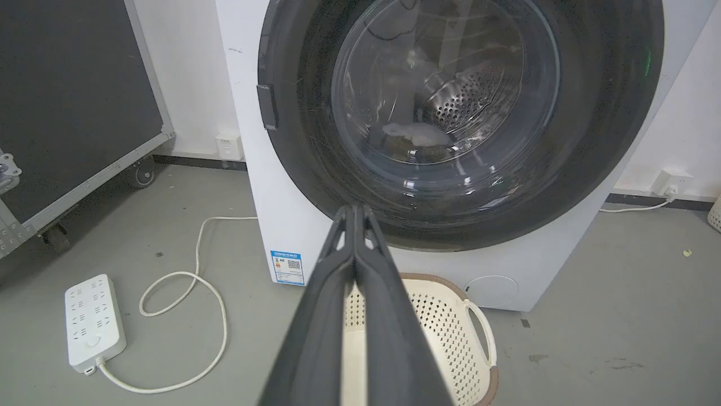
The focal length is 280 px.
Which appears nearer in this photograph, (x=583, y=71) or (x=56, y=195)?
(x=583, y=71)

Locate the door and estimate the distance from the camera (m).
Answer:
(305,170), 0.439 m

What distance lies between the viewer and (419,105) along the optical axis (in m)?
0.426

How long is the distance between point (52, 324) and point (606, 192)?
1159 mm

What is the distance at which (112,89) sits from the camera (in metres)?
0.817

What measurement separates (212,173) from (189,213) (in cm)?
27.1

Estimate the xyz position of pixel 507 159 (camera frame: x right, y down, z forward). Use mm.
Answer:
(235, -58, 427)

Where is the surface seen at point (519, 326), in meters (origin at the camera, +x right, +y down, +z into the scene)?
(0.373, 0.301, 0.625)

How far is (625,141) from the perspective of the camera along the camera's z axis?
0.328 m

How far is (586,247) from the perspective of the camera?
830mm

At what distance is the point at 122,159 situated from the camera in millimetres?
888

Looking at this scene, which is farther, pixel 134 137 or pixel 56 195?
pixel 134 137

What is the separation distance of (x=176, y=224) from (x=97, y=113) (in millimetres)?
395

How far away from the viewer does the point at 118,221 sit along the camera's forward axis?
0.902 m

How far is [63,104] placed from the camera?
680 mm

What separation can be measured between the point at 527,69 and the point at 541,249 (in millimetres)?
328

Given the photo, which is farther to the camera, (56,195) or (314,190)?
(56,195)

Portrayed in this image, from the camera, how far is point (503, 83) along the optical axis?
15.19 inches
